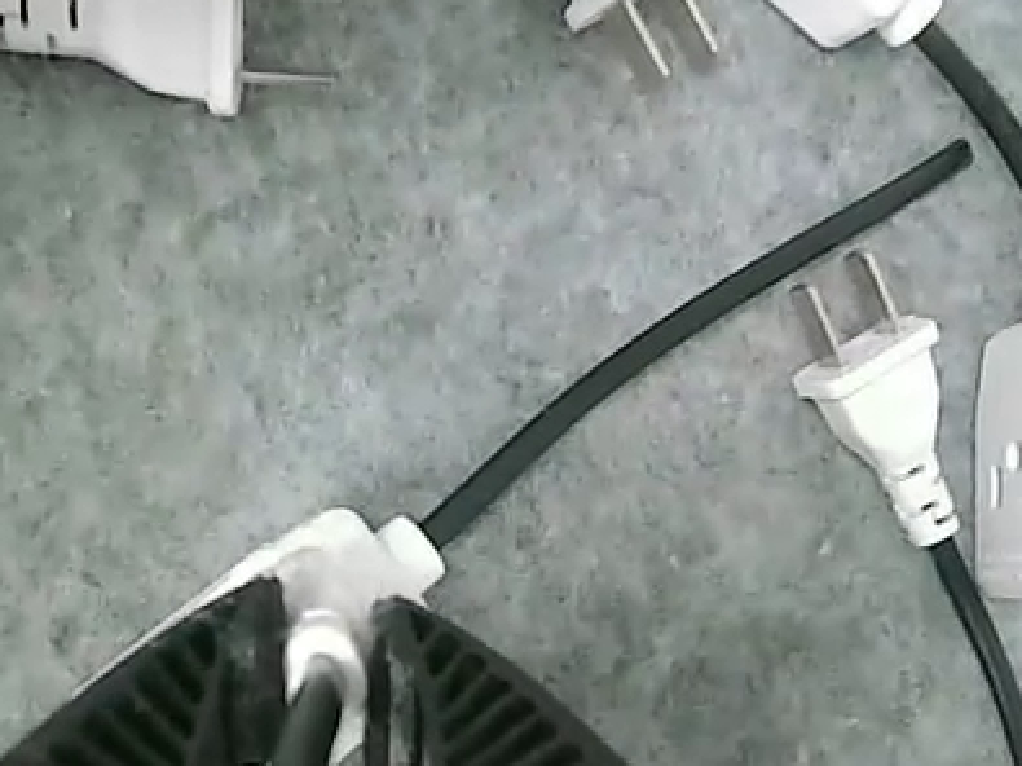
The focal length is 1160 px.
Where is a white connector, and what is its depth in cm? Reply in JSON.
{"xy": [161, 19], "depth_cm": 17.1}
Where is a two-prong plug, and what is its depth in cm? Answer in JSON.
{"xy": [875, 386], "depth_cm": 20.0}
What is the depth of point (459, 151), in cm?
19.5
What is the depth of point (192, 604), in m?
0.173
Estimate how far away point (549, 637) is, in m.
0.192
